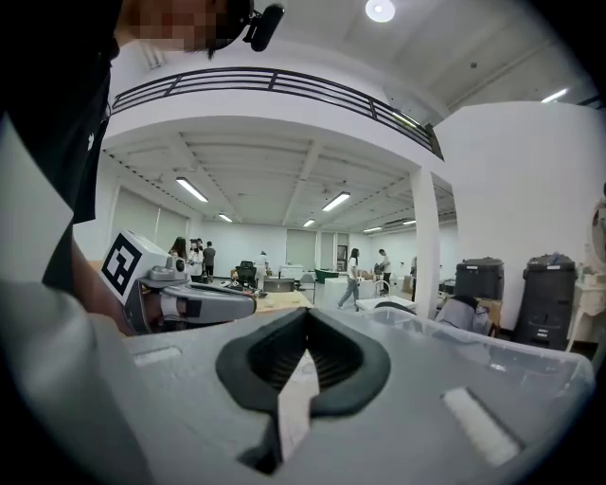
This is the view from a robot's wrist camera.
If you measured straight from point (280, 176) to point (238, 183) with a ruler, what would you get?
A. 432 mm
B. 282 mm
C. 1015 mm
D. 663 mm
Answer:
C.
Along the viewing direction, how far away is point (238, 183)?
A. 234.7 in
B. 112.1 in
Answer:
B.
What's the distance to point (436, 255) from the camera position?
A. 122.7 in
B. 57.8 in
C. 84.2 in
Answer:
B.
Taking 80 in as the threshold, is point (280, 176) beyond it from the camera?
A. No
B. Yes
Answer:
B.
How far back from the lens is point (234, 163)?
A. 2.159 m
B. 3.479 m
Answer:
A.
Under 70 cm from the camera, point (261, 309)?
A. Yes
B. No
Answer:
B.
